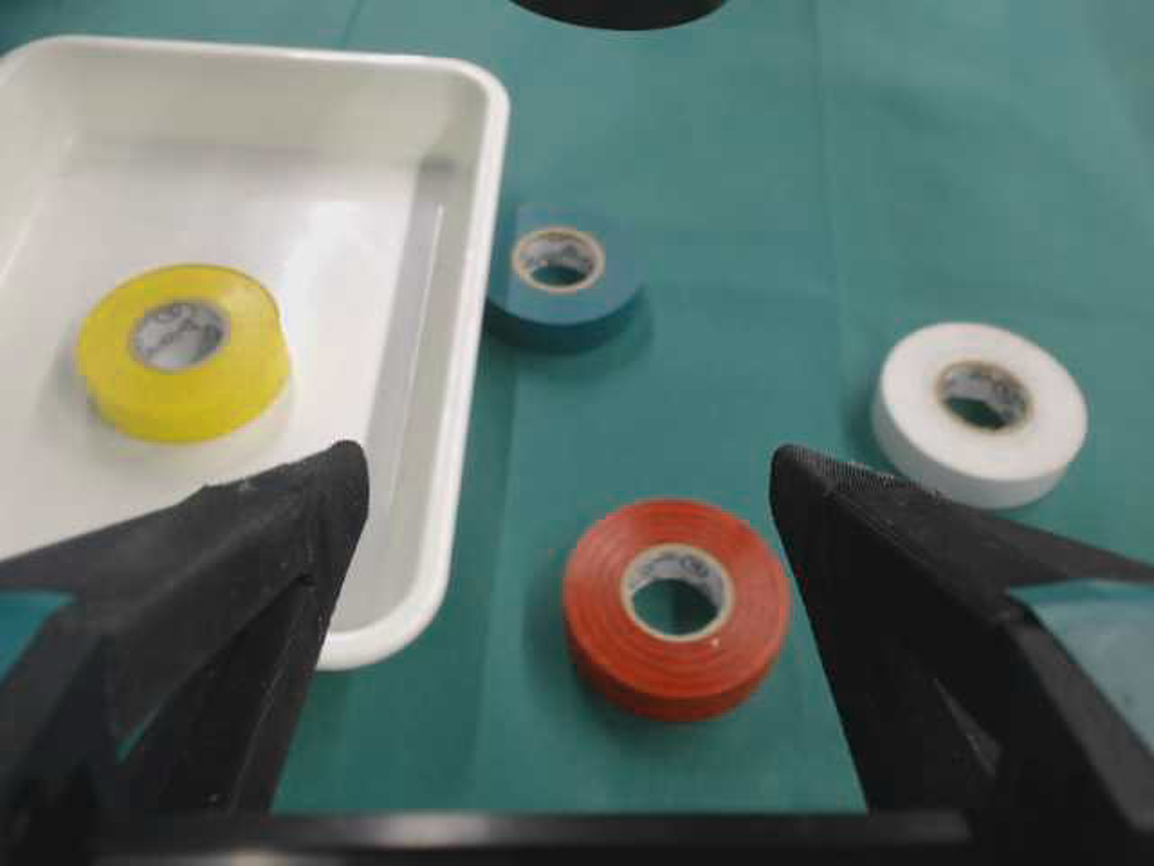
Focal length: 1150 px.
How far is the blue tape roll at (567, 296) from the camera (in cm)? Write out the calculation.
Actual span ≈ 5.3 cm
Edges: (508, 267), (636, 299)
Apparent span = √((636 − 508)² + (299 − 267)²) = 132 px
Distance = focal length × actual span ÷ apparent span = 1150 × 5.3 ÷ 132 = 46.2 cm
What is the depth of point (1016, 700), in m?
0.090
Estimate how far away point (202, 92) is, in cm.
50.6
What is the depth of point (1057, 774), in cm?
8.8
